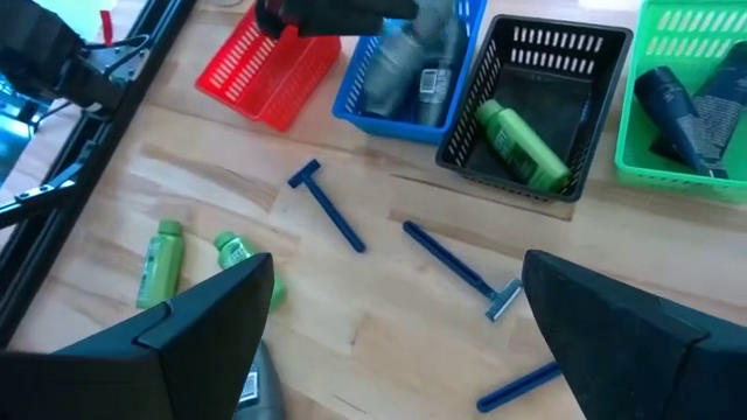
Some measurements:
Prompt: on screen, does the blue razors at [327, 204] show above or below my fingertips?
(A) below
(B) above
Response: B

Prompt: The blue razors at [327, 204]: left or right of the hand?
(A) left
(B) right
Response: A

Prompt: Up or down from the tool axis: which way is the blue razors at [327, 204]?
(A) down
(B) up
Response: A

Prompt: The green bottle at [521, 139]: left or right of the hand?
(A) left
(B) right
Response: B

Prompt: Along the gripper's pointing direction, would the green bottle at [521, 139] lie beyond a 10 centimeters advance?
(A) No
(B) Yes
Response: B

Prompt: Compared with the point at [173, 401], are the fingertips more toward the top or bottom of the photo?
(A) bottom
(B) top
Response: B

